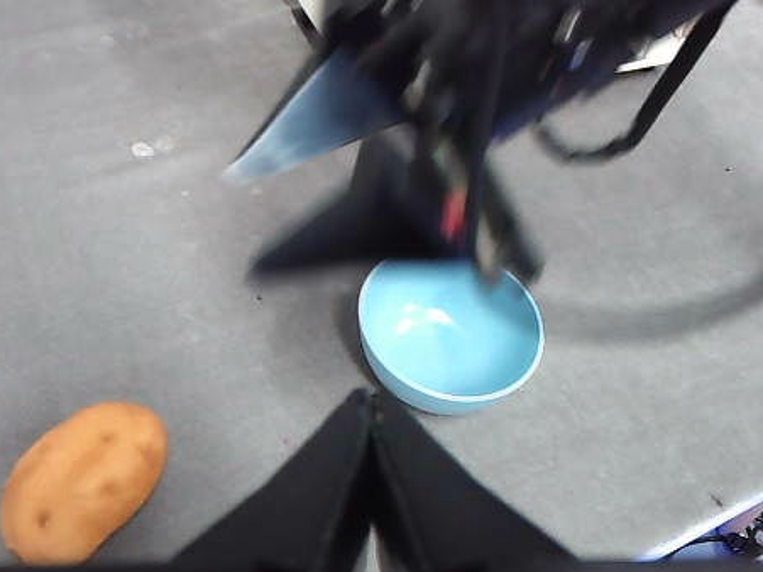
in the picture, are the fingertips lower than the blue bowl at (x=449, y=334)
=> yes
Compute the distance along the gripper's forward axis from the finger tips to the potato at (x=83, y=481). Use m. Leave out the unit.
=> 0.216
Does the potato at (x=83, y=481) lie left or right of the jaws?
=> left
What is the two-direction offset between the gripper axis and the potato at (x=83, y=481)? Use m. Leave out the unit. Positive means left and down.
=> 0.143, 0.168
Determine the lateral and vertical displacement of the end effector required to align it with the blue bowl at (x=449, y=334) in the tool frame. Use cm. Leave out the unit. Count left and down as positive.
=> -5.5, 16.7
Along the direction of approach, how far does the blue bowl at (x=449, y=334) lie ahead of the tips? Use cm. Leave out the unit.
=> 37.9
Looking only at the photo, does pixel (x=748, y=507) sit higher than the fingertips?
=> no
